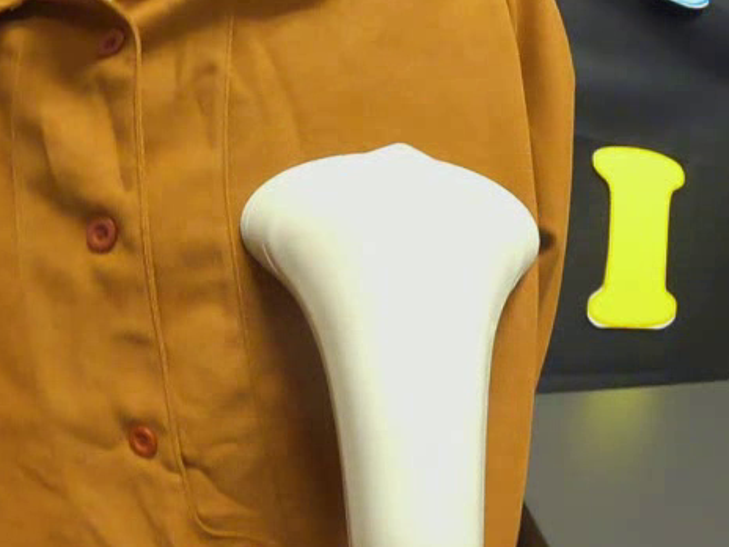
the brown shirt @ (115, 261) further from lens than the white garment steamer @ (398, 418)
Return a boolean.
true

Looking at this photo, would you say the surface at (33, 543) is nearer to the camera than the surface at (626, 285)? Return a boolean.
true

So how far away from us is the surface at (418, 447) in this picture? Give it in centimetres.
10.6 centimeters

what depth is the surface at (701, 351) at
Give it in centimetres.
72.5 centimeters

